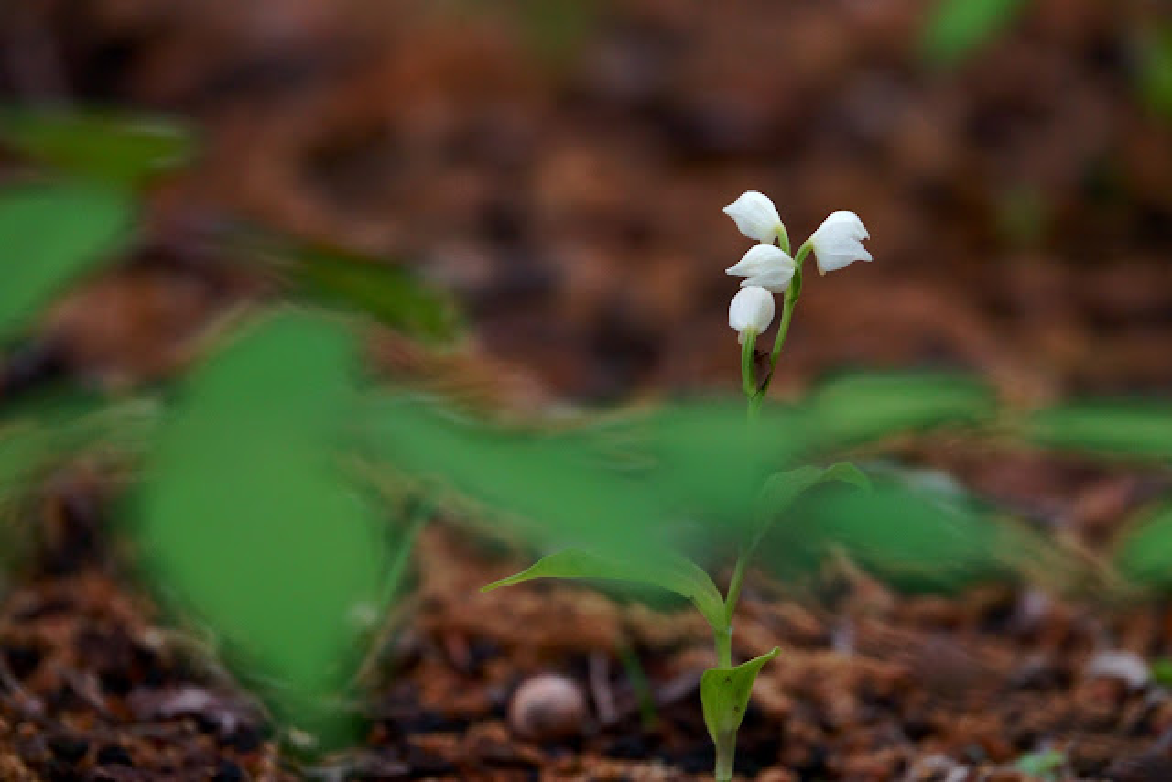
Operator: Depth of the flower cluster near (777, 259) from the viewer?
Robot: 261mm.
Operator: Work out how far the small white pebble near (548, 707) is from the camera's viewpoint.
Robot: 325mm.
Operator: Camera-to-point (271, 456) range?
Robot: 205mm.
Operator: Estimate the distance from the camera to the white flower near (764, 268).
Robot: 260mm.
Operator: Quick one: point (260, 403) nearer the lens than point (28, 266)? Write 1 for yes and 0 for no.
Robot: 1
